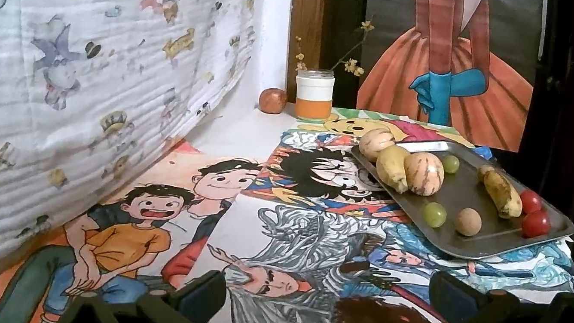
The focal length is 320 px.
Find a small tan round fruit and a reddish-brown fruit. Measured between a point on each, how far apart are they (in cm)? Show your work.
Small tan round fruit: pixel (468, 221), depth ~ 28.5 cm
Reddish-brown fruit: pixel (272, 101), depth ~ 68.8 cm
Gap in the image plane ~ 35.2 cm
Depth gap = 68.8 - 28.5 = 40.3 cm
Total distance = sqrt(gap in the image plane**2 + depth gap**2) = sqrt(35.2**2 + 40.3**2) = 53.5 cm
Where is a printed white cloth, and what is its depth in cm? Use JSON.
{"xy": [88, 48], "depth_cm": 18.5}
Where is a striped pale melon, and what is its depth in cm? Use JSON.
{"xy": [424, 173], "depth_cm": 35.4}
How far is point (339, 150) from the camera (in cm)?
50.4
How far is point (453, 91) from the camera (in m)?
0.919
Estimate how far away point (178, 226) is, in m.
0.265
